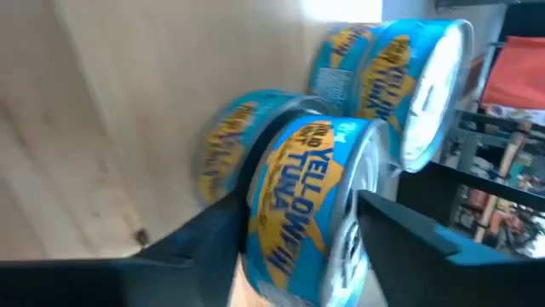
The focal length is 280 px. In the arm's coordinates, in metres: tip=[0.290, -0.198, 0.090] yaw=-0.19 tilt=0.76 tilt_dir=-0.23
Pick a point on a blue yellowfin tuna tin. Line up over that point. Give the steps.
Blue yellowfin tuna tin: at (311, 205)
Going straight down, the gripper lands at: (305, 202)
Offset right in the image ≈ -0.016 m, after correcting for the viewing angle (in raw pixels, the point is right of the landing spot)
Offset up in the image ≈ 0.012 m
Image right, in the arm's axes = (cos(yaw), sin(yaw)) = (cos(-0.19), sin(-0.19)) = (0.982, -0.189)
Image up, in the arm's axes = (-sin(yaw), cos(yaw)) = (0.189, 0.982)
Move = offset right × image right + offset up × image up = -0.016 × (0.982, -0.189) + 0.012 × (0.189, 0.982) = (-0.013, 0.015) m
New position = tip + move = (0.290, -0.198) + (-0.013, 0.015) = (0.277, -0.183) m
Distance to move = √((-0.013)² + 0.015²) = 0.01985 m
Lined up to begin with (within 0.02 m)? 0.01985 < 0.02, so yes
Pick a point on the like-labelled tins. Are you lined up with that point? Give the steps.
Like-labelled tins: at (400, 77)
Going straight down, the gripper lands at: (305, 202)
Offset right in the image ≈ 0.070 m
Offset up in the image ≈ 0.042 m
Image right, in the arm's axes = (cos(yaw), sin(yaw)) = (cos(-0.19), sin(-0.19)) = (0.982, -0.189)
Image up, in the arm's axes = (-sin(yaw), cos(yaw)) = (0.189, 0.982)
Move = offset right × image right + offset up × image up = 0.070 × (0.982, -0.189) + 0.042 × (0.189, 0.982) = (0.077, 0.028) m
New position = tip + move = (0.290, -0.198) + (0.077, 0.028) = (0.367, -0.170) m
Distance to move = √(0.077² + 0.028²) = 0.082 m
Lined up (within 0.02 m)? 0.082 ≥ 0.02, so no
